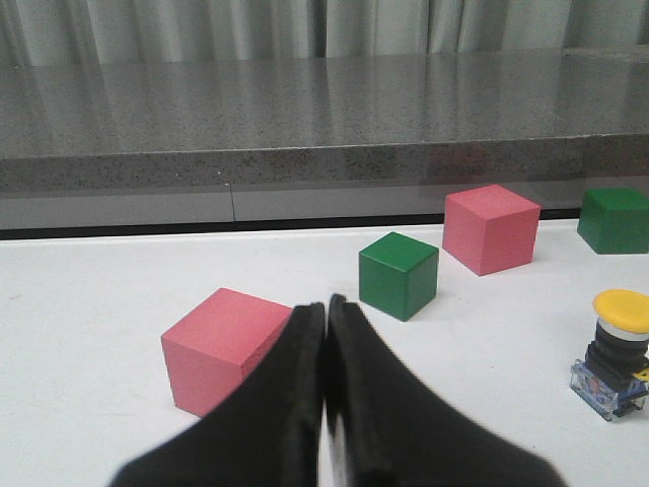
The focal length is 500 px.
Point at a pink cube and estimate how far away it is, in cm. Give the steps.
Pixel: (228, 346)
Edge pixels: (171, 387), (266, 300)
Size in the image = √((266 − 171)² + (387 − 300)²) = 129 px
Actual size ≈ 8.2 cm
Distance = focal length × actual size ÷ size in the image = 500 × 8.2 ÷ 129 = 31.8 cm
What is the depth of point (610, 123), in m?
0.543
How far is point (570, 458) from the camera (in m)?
0.293
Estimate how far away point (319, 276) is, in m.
0.475
